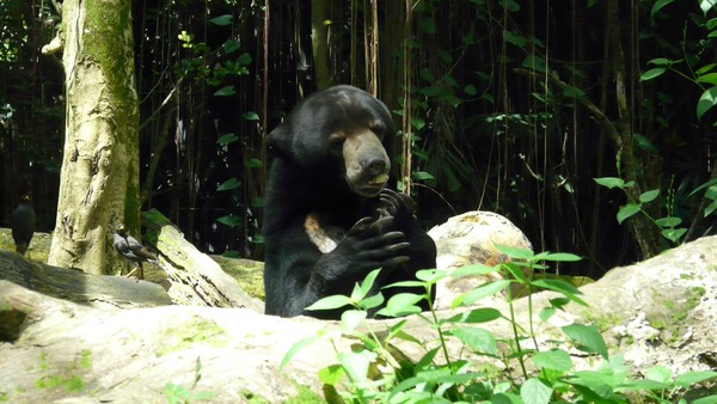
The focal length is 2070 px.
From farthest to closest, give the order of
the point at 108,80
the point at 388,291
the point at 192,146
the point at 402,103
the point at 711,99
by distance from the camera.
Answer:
the point at 192,146 > the point at 402,103 > the point at 108,80 > the point at 388,291 > the point at 711,99

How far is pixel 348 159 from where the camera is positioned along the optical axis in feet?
29.0

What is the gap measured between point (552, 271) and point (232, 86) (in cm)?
375

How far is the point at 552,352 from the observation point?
4230 mm

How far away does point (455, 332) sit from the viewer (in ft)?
14.2

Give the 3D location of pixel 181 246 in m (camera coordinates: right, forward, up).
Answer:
(-1.00, 11.66, -0.25)

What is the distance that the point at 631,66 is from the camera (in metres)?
15.6

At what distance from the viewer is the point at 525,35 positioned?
54.6ft

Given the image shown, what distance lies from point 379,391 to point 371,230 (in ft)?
12.8

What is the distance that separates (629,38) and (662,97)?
2.05ft

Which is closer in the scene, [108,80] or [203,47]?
[108,80]

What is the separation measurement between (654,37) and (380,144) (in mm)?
8046

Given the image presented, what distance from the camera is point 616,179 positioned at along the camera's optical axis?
7.50 meters

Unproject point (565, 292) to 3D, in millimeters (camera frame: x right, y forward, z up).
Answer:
(437, 4363, -190)

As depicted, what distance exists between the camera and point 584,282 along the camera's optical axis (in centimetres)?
1259

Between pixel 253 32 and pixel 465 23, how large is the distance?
1861 millimetres

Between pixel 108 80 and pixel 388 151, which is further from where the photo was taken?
pixel 108 80

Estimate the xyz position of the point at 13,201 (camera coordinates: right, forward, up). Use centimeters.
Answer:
(-310, 1859, 1)

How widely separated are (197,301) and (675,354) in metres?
5.58

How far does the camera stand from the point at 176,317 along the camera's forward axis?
16.6ft

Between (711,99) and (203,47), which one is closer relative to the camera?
(711,99)

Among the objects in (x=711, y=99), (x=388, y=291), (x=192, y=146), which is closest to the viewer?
(x=711, y=99)

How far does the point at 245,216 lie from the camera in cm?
1667
